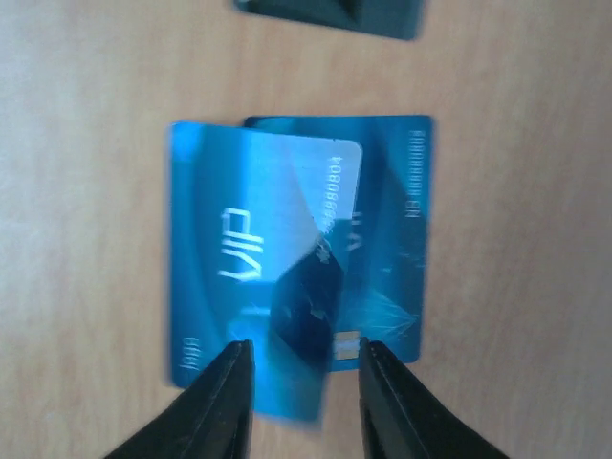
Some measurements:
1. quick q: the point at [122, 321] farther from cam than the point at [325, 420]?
No.
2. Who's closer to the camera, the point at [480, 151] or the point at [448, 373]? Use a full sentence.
Depth-wise, of the point at [480, 151] and the point at [448, 373], the nearer is the point at [480, 151].
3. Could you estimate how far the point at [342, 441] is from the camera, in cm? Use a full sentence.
Measured from the camera, the point at [342, 441] is 14.2 cm away.
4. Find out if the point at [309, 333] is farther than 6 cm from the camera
Yes.
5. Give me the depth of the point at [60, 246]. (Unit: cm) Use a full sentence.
Judging by eye, the point at [60, 246] is 10.9 cm from the camera.
